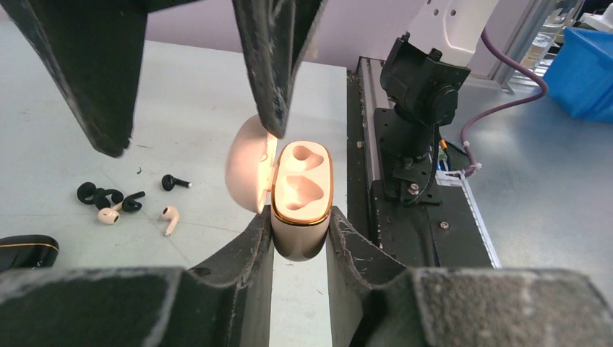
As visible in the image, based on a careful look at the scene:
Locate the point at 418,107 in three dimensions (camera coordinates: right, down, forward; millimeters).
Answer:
(123, -74, 345)

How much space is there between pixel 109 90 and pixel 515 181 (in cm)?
47.6

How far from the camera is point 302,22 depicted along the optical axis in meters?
0.125

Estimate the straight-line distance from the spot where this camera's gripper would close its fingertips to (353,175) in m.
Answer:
0.273

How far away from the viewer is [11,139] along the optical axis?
0.383 m

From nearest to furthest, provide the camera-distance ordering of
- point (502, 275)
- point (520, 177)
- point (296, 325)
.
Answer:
1. point (502, 275)
2. point (296, 325)
3. point (520, 177)

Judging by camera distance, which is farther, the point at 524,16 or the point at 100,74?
the point at 524,16

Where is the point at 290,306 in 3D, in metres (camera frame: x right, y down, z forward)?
(-0.016, 0.117, 0.273)

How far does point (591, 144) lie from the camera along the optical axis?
515 millimetres

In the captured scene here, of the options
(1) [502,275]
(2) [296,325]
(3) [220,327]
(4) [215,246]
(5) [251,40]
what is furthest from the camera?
(4) [215,246]

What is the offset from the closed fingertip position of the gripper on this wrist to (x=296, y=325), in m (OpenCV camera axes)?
(-0.008, 0.111, 0.113)

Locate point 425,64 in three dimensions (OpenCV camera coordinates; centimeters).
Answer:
(12.2, -11.5, 32.4)

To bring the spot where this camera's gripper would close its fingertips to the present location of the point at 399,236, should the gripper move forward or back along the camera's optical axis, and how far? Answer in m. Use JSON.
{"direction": "forward", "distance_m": 0.189}

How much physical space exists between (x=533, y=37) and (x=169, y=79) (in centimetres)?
68.9

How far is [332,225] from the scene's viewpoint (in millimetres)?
116

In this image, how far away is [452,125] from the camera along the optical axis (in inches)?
20.18

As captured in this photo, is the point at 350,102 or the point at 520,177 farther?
the point at 350,102

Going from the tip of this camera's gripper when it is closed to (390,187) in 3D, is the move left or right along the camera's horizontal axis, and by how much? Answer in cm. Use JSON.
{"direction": "right", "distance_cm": 10.2}

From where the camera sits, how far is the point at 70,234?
300mm

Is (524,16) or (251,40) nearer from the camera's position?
(251,40)

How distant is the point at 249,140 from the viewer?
10.8 cm

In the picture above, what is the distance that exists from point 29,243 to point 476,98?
682 mm

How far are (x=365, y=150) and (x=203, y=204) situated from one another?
0.241 metres

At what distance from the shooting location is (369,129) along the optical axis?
1.575 feet

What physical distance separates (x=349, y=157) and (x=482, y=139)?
8.98 inches

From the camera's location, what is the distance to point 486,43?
32.4 centimetres

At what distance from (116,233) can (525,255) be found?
43.1 centimetres
